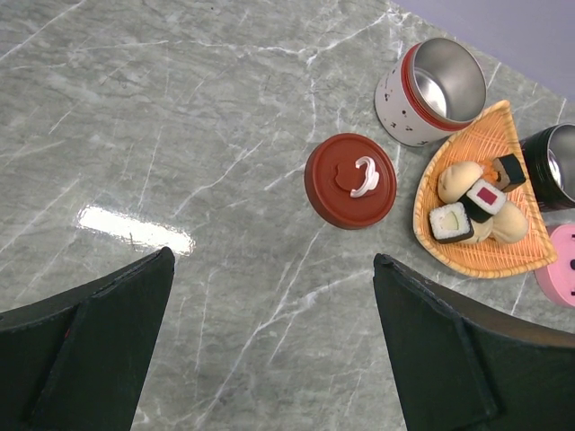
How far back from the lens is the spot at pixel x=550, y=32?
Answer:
approx. 50 centimetres
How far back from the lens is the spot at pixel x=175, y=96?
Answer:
approx. 38 centimetres
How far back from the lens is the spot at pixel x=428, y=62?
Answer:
approx. 44 centimetres
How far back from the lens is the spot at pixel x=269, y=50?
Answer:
approx. 43 centimetres
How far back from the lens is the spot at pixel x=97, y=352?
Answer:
approx. 9 centimetres
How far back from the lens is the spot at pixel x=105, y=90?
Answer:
approx. 36 centimetres
